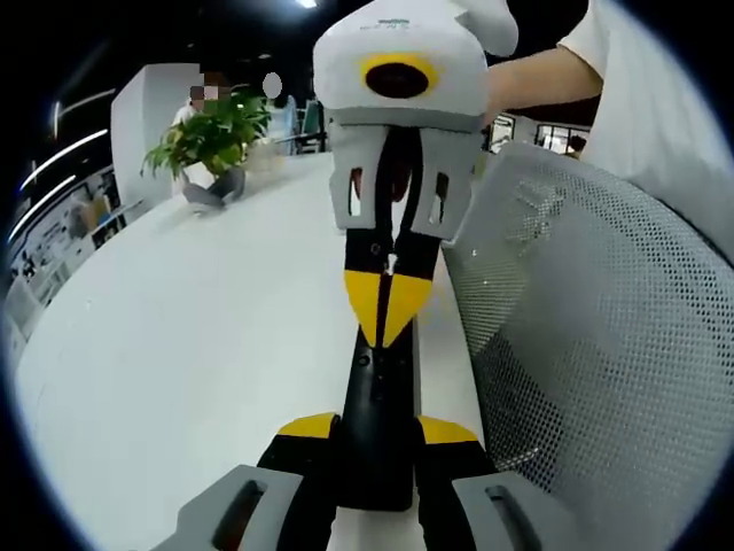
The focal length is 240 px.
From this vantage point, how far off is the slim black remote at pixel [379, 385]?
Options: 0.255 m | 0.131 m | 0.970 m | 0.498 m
0.131 m

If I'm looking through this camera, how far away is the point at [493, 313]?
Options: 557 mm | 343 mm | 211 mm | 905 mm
211 mm

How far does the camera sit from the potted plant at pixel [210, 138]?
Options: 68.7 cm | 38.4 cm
38.4 cm

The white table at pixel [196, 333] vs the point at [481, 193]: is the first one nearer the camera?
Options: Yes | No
Yes

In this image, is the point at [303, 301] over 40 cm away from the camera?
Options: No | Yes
No

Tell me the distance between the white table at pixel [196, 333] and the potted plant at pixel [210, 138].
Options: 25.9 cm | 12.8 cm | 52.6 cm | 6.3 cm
52.6 cm

